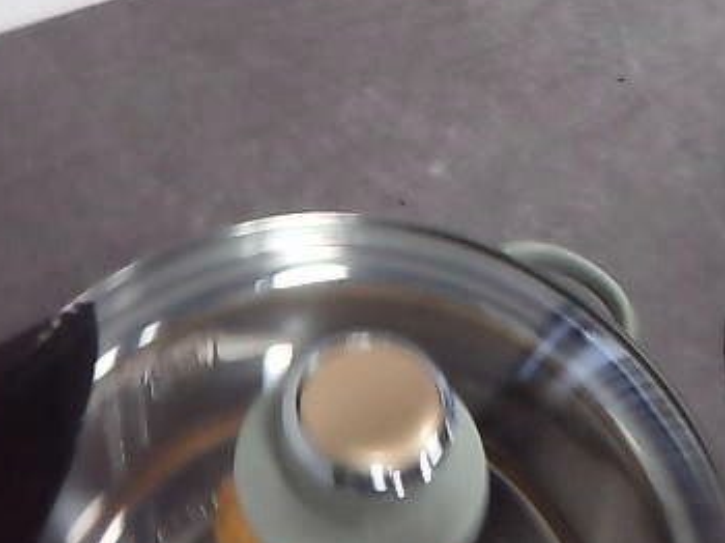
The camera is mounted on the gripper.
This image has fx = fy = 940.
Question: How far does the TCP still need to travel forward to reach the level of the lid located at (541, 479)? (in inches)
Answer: 7.3 in.

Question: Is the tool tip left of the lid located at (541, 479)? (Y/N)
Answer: Y.

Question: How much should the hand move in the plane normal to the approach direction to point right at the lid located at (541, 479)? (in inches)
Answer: 1.9 in right, then 7.2 in down.

